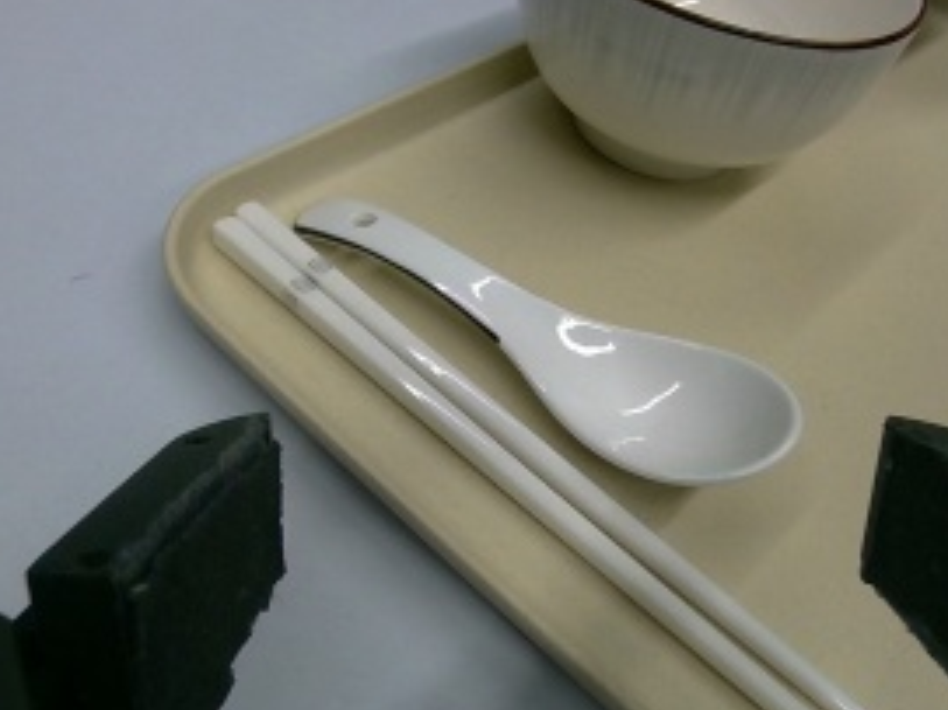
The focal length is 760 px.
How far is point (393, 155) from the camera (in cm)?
23.1
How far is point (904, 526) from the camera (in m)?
0.091
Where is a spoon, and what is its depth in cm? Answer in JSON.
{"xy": [669, 403], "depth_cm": 17.8}
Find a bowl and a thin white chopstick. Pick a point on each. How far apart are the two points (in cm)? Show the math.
Bowl: at (704, 78), depth ≈ 19.4 cm
Thin white chopstick: at (253, 253), depth ≈ 19.1 cm
Offset across the image ≈ 12.4 cm
Depth offset = 19.4 - 19.1 = 0.3 cm
Distance = sqrt(offset across the image^2 + depth offset^2) = sqrt(12.4^2 + 0.3^2) = 12.4 cm
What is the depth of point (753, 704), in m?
0.150
